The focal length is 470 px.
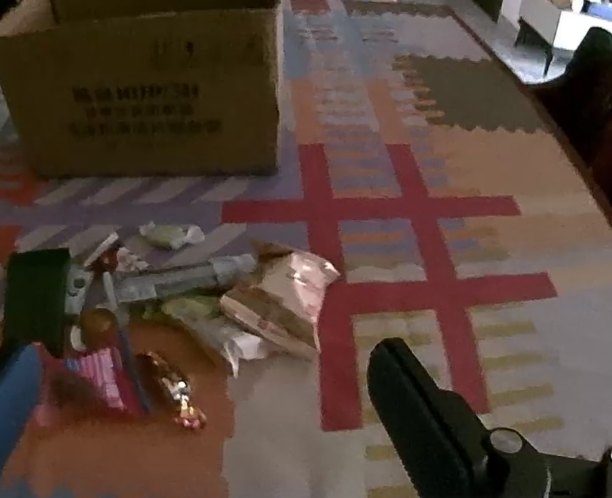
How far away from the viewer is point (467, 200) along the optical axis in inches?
15.92

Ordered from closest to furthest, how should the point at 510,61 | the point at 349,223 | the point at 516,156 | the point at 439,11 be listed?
the point at 349,223 < the point at 516,156 < the point at 439,11 < the point at 510,61

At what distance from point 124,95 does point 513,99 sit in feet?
1.49

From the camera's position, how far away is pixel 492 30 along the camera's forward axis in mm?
2503

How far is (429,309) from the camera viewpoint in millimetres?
329

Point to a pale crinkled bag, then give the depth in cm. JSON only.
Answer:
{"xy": [286, 299], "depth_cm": 28.2}

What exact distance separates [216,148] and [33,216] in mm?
173

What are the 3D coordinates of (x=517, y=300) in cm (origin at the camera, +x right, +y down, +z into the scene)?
(16.5, 4.1, 33.7)

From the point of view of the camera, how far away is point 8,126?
44.5 centimetres

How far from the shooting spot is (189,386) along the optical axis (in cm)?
26.7

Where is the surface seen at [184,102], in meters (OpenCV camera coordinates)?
(-0.091, -0.112, 0.339)

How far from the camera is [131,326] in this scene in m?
0.30

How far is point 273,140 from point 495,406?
26.2cm

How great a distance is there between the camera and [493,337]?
0.32 meters

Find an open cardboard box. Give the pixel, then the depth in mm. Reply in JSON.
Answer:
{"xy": [149, 89], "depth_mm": 327}

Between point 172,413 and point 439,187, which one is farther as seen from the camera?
point 439,187

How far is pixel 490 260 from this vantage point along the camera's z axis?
0.36 metres

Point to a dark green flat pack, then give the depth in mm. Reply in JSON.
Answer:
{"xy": [36, 299], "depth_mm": 287}

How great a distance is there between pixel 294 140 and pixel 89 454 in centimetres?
32.7

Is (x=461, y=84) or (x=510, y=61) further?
(x=510, y=61)

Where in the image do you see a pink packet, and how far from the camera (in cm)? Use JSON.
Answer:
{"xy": [95, 379], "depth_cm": 24.8}
